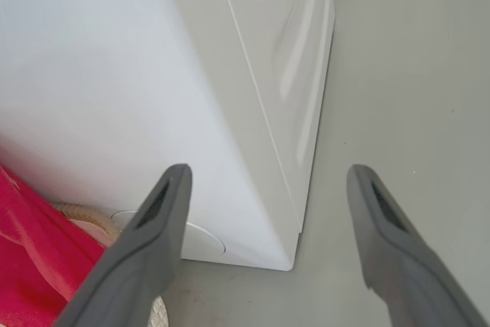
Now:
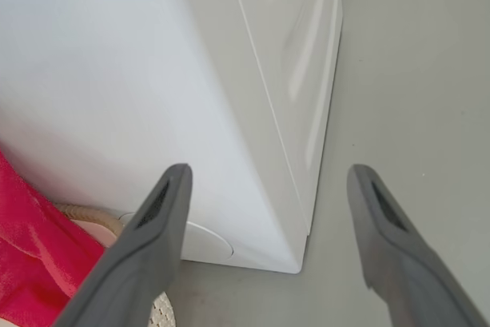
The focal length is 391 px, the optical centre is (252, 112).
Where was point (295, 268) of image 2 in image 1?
[287, 265]
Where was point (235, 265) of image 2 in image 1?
[228, 262]
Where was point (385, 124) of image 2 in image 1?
[377, 122]
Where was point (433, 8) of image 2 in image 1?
[424, 7]
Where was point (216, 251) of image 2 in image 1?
[208, 249]
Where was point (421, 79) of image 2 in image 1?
[412, 78]
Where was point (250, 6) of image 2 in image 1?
[240, 5]
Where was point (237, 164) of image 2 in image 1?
[227, 162]
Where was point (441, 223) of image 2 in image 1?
[432, 220]
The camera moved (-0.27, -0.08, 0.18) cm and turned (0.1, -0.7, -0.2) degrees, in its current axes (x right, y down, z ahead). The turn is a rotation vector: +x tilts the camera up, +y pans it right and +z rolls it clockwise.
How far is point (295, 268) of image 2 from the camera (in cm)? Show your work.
Same point in image 1: (287, 265)
Lens distortion: small
Without the rotation = (287, 265) rotated by (-0.1, 0.7, 0.2) degrees = (291, 266)
Disparity in x = 291 - 295 = -4 px, too small to triangulate
Depth by eye ~ 35.2 cm
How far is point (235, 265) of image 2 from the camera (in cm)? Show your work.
Same point in image 1: (228, 262)
Lens distortion: small
Without the rotation = (228, 262) rotated by (-0.1, 0.7, 0.2) degrees = (232, 263)
Disparity in x = 232 - 235 = -3 px, too small to triangulate
Depth by eye ~ 37.6 cm
